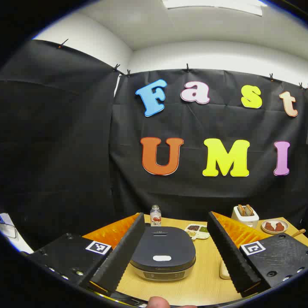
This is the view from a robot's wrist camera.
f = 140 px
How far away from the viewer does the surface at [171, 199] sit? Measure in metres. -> The depth is 0.907 m.
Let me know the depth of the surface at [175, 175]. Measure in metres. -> About 0.917 m.
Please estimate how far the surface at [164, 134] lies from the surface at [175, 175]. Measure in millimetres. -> Estimated: 331 mm.
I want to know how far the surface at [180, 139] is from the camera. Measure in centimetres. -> That's 91.9 cm.
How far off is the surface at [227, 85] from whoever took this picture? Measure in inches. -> The camera is 31.9 in from the surface at [227, 85].
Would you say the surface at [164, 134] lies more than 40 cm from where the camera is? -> Yes
